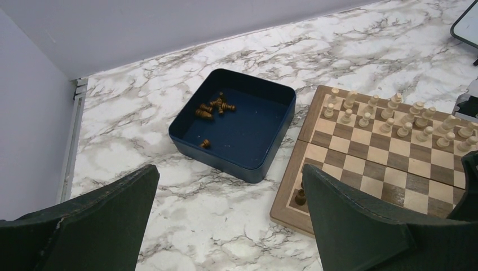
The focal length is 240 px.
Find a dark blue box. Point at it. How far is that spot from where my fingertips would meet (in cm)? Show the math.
Where the fingertips would meet: at (229, 169), depth: about 14.9 cm
Dark blue box: at (225, 161), depth: about 39.1 cm
Forward = object depth - fingertip depth = 39.1 - 14.9 = 24.2 cm
Right of the fingertips: about -1.8 cm
Down from the fingertips: about 1.7 cm
Straight-line distance = sqrt(forward^2 + right^2 + down^2) = sqrt(24.2^2 + (-1.8)^2 + 1.7^2) = 24.3 cm
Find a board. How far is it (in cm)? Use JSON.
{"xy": [367, 164], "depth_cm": 39.2}
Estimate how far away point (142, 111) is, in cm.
54.4
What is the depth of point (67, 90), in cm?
62.4
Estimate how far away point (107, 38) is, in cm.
59.1
